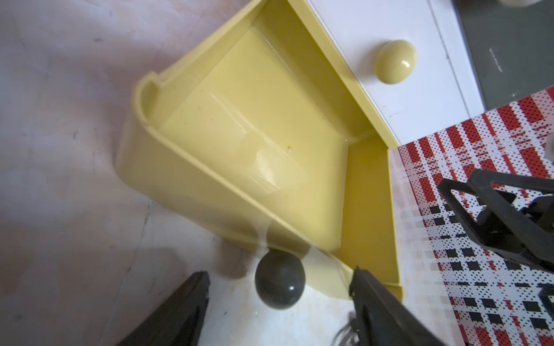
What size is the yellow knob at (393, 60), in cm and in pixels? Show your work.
Physical span ≈ 2.7 cm
Endpoints: (377, 54), (413, 69)
Span in pixels = √((413 − 377)² + (69 − 54)²) = 39 px
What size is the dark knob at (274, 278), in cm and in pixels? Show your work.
Physical span ≈ 2.7 cm
Endpoints: (255, 273), (304, 287)
Span in pixels = √((304 − 255)² + (287 − 273)²) = 51 px
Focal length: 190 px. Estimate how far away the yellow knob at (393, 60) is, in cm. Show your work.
Distance from the camera = focal length × physical span ÷ span in pixels = 190 × 2.7 ÷ 39 = 13.2 cm
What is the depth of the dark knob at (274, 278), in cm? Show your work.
Distance from the camera = focal length × physical span ÷ span in pixels = 190 × 2.7 ÷ 51 = 10.1 cm
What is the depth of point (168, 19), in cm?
14.3
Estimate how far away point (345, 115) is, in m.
0.248
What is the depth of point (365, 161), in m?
0.238
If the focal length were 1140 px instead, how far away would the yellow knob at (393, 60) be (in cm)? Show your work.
Distance from the camera = focal length × physical span ÷ span in pixels = 1140 × 2.7 ÷ 39 = 78.9 cm
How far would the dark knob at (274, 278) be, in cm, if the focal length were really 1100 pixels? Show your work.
Distance from the camera = focal length × physical span ÷ span in pixels = 1100 × 2.7 ÷ 51 = 58.2 cm
